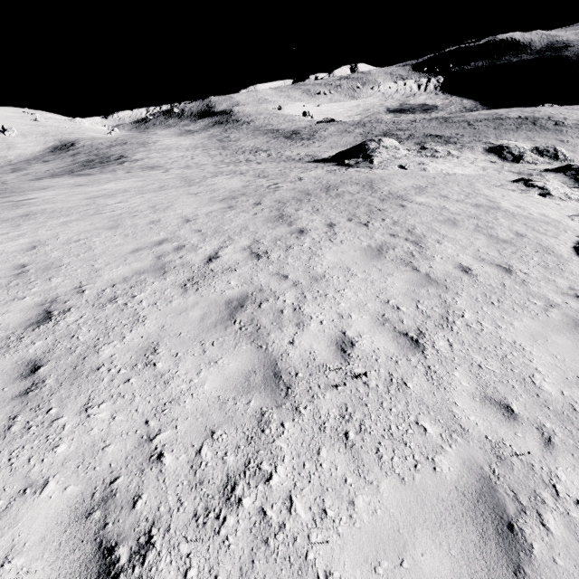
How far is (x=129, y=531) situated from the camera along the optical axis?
2320mm

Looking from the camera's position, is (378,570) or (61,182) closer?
(378,570)

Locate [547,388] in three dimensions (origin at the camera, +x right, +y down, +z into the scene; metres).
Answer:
(3.34, 1.28, 3.74)

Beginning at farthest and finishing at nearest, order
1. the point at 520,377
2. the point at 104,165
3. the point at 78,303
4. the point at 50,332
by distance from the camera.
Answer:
the point at 104,165, the point at 78,303, the point at 50,332, the point at 520,377

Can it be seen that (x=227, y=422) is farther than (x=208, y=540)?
Yes

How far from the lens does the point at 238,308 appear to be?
5027 mm

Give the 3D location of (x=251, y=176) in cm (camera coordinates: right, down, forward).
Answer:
(-260, -780, 2005)

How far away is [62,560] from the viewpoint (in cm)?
216

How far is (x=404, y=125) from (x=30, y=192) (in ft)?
201

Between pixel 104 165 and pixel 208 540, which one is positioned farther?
pixel 104 165

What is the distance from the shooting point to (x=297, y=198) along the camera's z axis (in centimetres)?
1303

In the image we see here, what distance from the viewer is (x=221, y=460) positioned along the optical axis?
2820 mm

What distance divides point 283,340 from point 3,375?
360 cm

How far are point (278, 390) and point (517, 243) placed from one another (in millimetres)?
8633

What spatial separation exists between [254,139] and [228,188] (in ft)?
208

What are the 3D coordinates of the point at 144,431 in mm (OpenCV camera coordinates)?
(-1526, 1488, 3043)

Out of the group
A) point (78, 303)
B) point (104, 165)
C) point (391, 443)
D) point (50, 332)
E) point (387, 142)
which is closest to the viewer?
point (391, 443)

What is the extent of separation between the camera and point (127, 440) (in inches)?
116

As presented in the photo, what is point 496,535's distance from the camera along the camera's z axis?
239cm

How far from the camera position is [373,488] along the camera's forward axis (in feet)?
8.73

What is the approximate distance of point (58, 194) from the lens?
45.4 ft

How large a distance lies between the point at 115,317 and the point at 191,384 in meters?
2.15

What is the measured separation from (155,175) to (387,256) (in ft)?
67.2
